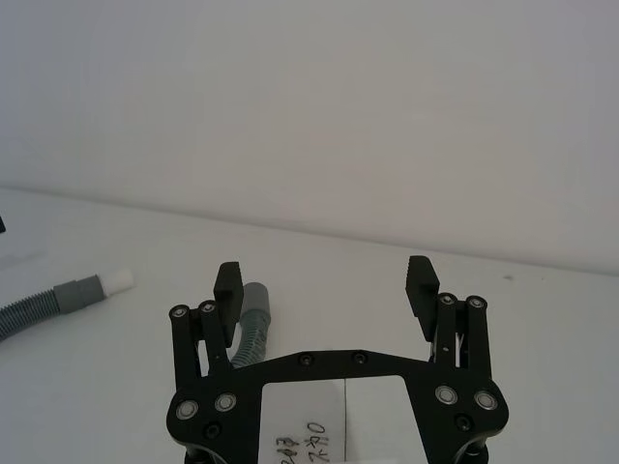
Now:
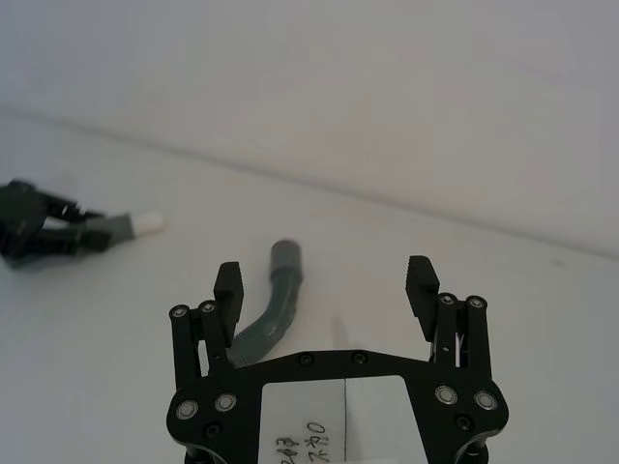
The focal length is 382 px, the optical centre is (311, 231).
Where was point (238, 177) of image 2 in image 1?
[203, 229]
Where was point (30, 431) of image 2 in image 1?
out of view
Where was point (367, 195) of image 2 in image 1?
[327, 236]
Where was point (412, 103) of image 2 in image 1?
[357, 150]
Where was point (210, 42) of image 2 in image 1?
[168, 107]
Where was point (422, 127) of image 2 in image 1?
[369, 170]
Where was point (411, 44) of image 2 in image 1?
[350, 100]
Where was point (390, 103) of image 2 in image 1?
[338, 151]
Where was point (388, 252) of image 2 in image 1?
[349, 288]
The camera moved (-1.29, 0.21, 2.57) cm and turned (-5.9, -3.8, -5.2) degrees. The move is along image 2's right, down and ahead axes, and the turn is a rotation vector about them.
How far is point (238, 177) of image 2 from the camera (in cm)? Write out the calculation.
Same point in image 1: (203, 229)
Lens distortion: small
With the camera's turn undone = (203, 229) rotated by (5.9, 3.8, 5.2) degrees = (232, 181)
Parallax in x = 232 − 238 = -6 px, too small to triangulate
Depth by eye ≈ 47.7 cm
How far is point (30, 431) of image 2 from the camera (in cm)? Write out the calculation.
Same point in image 1: out of view, so can't triangulate
Depth by eye ≈ 23.1 cm
